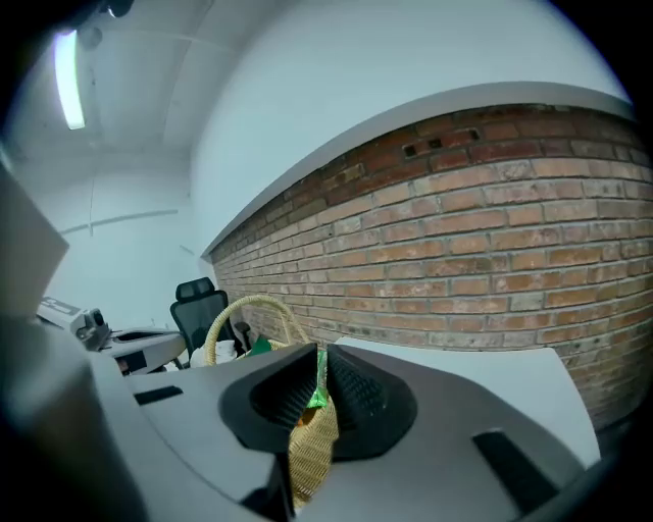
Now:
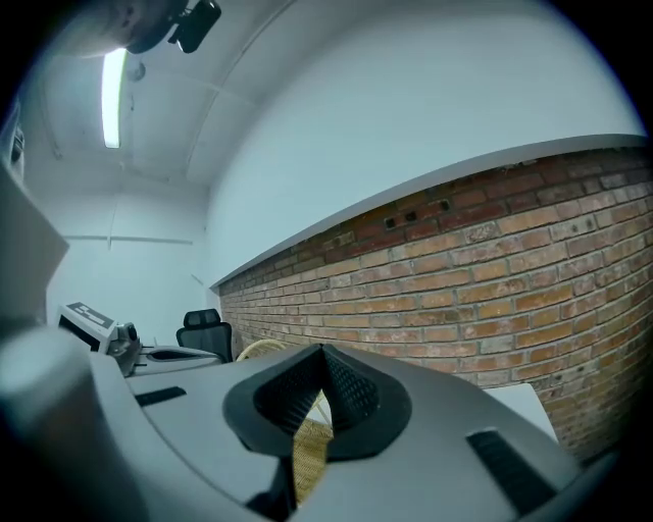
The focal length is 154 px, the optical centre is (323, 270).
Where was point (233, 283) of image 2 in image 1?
[224, 247]
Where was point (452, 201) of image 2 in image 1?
[482, 131]
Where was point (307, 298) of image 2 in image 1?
[307, 251]
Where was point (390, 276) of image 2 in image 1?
[411, 216]
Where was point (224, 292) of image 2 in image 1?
[217, 258]
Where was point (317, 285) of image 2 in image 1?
[319, 234]
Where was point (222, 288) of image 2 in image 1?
[214, 254]
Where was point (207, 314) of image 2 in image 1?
[200, 284]
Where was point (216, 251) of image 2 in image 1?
[202, 214]
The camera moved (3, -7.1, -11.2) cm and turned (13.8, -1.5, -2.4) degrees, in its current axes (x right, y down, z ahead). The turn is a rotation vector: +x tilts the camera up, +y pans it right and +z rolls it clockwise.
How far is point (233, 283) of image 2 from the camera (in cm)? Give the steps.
In image 1: (224, 247)
Lens distortion: too large to triangulate
Depth ≈ 154.4 cm
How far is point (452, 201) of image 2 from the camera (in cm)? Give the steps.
In image 1: (482, 131)
Lens distortion: too large to triangulate
Depth ≈ 39.1 cm
